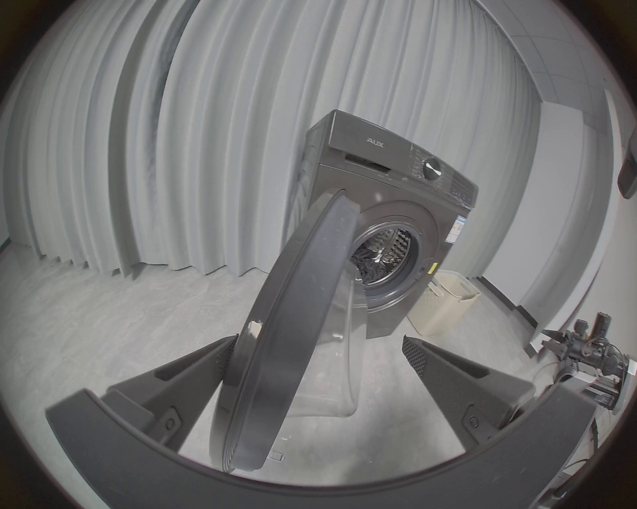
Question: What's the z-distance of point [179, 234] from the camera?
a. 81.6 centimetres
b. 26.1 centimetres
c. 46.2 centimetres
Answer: a

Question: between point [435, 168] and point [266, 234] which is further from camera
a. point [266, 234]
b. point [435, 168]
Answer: a

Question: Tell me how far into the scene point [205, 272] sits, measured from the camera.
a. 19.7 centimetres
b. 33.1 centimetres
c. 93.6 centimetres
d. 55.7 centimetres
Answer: c

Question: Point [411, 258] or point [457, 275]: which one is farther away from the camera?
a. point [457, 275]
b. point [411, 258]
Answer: a

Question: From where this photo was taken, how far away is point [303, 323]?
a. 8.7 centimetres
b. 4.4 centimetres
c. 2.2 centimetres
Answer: a

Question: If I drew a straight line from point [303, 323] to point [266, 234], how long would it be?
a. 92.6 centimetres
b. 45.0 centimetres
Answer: a

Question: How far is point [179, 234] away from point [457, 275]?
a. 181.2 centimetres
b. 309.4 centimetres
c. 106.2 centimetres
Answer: a

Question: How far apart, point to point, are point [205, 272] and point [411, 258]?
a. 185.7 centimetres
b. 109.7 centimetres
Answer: b

